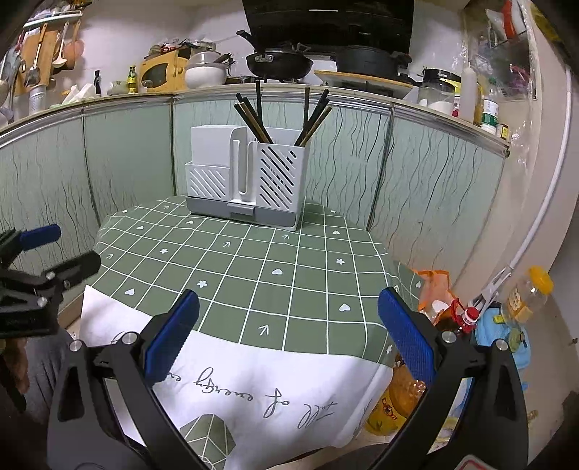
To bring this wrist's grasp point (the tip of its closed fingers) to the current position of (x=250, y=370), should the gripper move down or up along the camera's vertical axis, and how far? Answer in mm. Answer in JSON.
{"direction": "down", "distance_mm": 102}

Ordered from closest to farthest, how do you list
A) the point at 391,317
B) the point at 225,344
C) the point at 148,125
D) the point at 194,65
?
the point at 391,317 → the point at 225,344 → the point at 194,65 → the point at 148,125

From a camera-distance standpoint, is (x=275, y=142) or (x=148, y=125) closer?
(x=275, y=142)

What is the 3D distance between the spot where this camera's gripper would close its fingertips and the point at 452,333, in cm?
9.2

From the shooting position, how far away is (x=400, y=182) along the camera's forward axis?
623 mm

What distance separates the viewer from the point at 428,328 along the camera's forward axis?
72 millimetres

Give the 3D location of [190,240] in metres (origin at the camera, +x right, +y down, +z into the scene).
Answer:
(-0.170, 0.016, 0.366)

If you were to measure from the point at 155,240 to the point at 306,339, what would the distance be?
0.305 metres

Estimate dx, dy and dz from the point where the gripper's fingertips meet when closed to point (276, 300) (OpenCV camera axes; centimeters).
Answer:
(-1.4, 5.2, 14.7)

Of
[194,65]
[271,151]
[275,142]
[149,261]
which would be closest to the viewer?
[149,261]

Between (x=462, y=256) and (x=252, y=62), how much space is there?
3.921ft

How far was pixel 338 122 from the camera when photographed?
62.7 centimetres

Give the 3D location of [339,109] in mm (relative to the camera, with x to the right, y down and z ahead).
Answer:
(164, -382, 606)

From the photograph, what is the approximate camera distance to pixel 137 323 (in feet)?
0.681

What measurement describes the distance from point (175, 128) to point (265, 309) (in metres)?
0.943

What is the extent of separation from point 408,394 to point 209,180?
604 millimetres

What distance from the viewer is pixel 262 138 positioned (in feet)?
1.144

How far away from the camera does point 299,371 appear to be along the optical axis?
0.192 meters

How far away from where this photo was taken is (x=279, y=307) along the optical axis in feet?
0.878

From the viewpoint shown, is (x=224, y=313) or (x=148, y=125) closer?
(x=224, y=313)

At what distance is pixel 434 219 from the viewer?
0.627 m

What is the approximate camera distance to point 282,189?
0.392 meters

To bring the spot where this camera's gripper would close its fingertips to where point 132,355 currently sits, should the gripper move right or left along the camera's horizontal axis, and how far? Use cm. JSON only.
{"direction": "left", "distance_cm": 5.7}

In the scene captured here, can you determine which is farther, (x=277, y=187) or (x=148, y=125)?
(x=148, y=125)

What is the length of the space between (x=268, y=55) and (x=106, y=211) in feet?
3.019

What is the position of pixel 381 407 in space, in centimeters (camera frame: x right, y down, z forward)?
(21.4, 40.2, 35.2)

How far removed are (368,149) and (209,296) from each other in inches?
24.09
